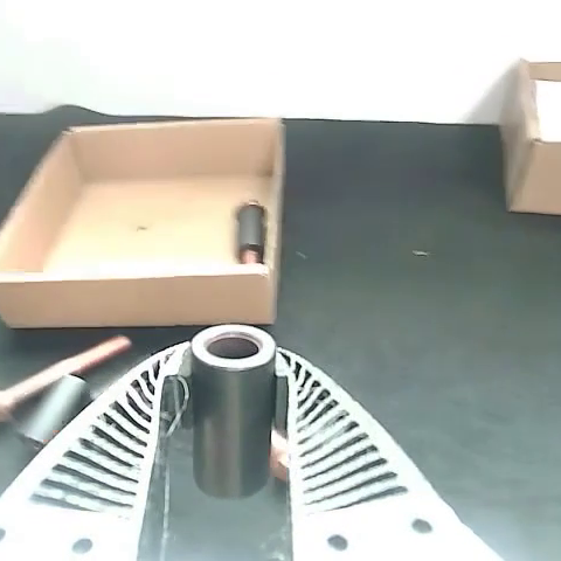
Q1. Would the box located at x=133, y=298 get closer to the centre if the camera's view shifted left?
A1. yes

Q2. Does dragging the box located at x=133, y=298 leftward take it away from the middle of the image?
A2. yes

